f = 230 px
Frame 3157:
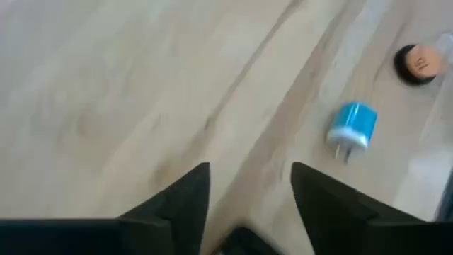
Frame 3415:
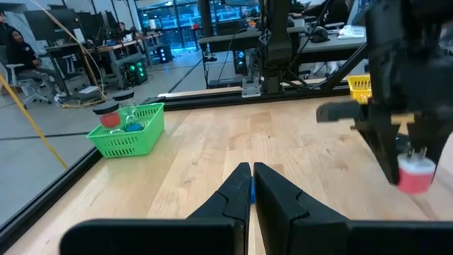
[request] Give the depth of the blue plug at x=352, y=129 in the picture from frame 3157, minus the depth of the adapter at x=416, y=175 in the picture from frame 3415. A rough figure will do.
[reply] -2 inches
